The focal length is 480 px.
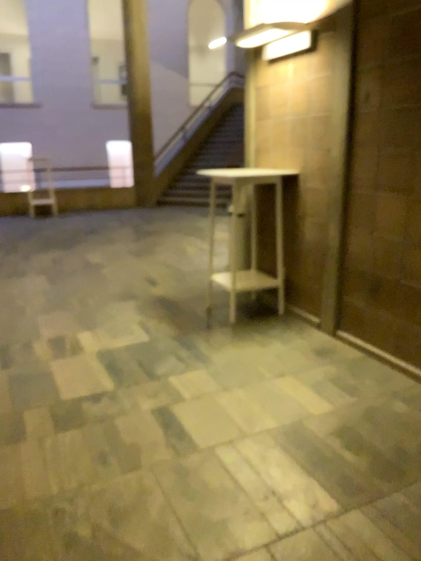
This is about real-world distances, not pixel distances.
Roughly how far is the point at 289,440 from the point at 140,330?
65.8 inches

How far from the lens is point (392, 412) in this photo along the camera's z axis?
2498 millimetres

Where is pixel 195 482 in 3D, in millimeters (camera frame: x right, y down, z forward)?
(-61, 873, 2002)

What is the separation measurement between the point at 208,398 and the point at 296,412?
0.49m

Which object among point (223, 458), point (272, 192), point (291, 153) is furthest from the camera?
point (272, 192)

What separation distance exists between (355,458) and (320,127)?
2.29 metres

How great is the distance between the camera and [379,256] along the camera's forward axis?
3035mm

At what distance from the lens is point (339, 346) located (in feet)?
11.0

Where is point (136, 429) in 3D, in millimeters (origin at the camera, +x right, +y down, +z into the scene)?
(-368, 775, 2381)

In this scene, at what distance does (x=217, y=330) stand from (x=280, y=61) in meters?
2.20

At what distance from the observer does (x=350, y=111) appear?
10.2 feet

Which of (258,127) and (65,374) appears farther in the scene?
(258,127)

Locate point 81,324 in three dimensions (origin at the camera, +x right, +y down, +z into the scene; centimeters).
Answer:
(-102, 40, 378)

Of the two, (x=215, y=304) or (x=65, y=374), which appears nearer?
(x=65, y=374)

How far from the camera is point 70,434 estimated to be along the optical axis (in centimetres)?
234

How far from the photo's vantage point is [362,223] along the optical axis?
3.17m

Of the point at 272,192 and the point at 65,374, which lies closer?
the point at 65,374

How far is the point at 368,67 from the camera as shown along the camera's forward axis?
2939 mm

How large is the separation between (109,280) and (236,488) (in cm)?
326

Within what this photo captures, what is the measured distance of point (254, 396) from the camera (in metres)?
2.69

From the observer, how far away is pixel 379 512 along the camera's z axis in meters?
1.83

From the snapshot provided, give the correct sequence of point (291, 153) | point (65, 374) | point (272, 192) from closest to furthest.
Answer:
point (65, 374)
point (291, 153)
point (272, 192)

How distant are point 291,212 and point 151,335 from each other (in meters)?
1.53
